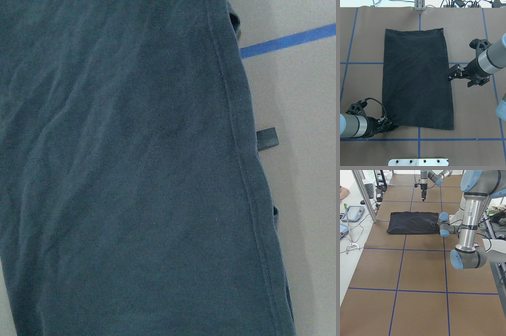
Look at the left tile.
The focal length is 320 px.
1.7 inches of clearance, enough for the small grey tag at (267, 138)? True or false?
True.
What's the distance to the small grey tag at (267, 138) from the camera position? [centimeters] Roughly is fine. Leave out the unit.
30
